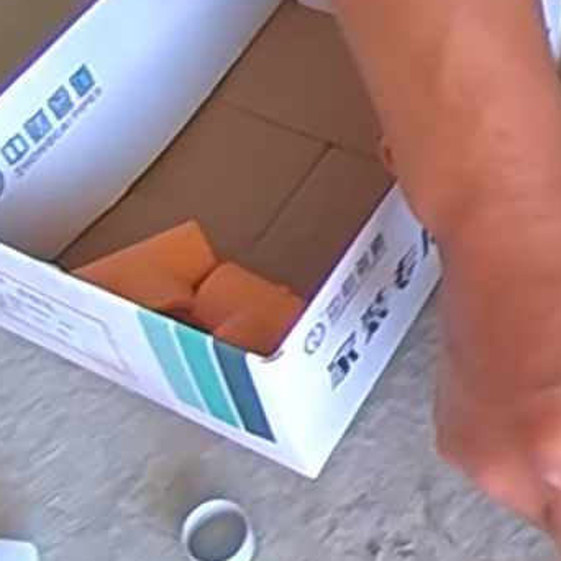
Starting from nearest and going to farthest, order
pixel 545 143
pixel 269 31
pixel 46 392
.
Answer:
pixel 545 143 → pixel 46 392 → pixel 269 31

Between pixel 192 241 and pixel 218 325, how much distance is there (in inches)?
1.93

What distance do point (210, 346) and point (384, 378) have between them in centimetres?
12.1

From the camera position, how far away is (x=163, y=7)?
54.5 cm

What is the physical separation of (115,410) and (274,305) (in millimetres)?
90

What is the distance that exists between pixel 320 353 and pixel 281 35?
285mm

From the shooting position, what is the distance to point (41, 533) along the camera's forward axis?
0.471m

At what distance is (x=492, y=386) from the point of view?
309mm

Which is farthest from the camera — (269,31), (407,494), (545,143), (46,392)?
(269,31)

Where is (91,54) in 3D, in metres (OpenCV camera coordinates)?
(-0.093, -0.111, 0.514)

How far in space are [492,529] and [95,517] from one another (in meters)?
0.171

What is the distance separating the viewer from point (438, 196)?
1.067 ft

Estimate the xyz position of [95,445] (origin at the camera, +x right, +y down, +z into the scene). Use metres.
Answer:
(-0.083, 0.074, 0.492)

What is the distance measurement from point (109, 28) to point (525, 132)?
0.898 ft

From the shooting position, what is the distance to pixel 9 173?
0.495 metres

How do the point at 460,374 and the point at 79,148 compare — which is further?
the point at 79,148

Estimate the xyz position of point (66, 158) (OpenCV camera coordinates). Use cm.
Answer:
(-10.5, -6.0, 52.1)

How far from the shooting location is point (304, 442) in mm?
439

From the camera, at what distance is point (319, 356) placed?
1.338ft

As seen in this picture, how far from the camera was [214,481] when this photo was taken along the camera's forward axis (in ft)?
1.550

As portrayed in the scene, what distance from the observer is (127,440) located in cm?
49.1

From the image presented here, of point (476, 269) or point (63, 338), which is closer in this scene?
point (476, 269)

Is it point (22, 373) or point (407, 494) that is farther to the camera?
point (22, 373)
